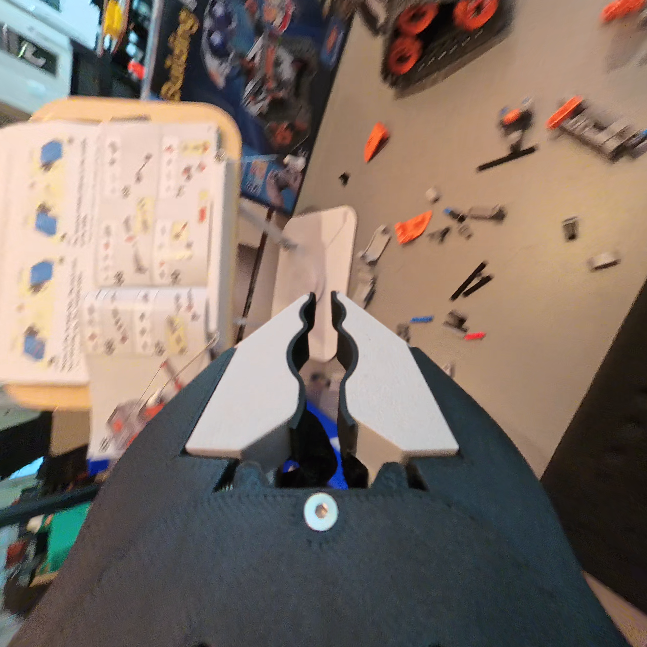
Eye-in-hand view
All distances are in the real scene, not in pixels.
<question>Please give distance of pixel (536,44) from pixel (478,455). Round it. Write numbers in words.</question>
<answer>thirty-seven centimetres</answer>
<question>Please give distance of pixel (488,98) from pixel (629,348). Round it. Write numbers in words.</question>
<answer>twenty-six centimetres</answer>
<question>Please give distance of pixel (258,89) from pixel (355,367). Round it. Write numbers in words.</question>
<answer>forty-five centimetres</answer>
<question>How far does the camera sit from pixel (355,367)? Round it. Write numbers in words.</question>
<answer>nine centimetres</answer>
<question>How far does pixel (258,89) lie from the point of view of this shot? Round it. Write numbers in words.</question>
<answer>thirty-seven centimetres</answer>
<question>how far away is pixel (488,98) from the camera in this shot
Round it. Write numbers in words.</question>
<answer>twenty-seven centimetres</answer>
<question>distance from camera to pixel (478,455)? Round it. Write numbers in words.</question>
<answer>six centimetres</answer>
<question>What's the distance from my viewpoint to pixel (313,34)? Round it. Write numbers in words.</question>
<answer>thirty-eight centimetres</answer>
